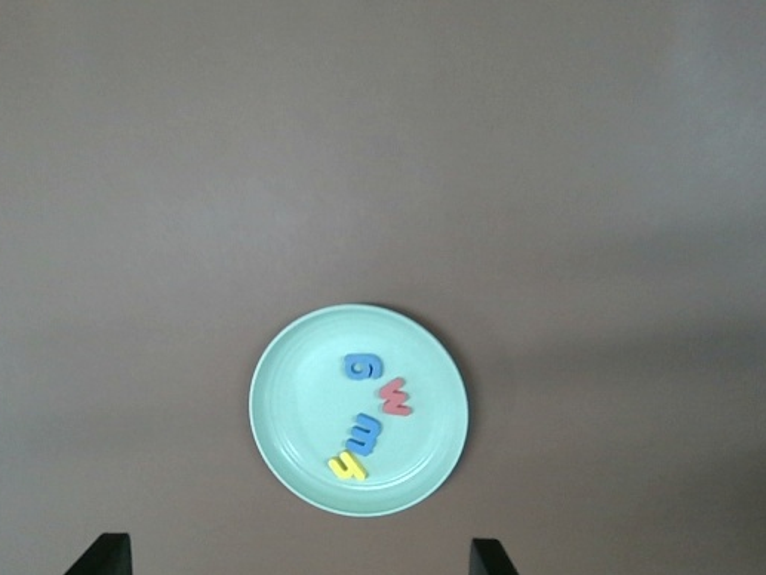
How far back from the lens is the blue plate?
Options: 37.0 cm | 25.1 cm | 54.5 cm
54.5 cm
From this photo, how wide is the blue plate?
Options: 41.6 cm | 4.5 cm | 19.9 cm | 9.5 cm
19.9 cm
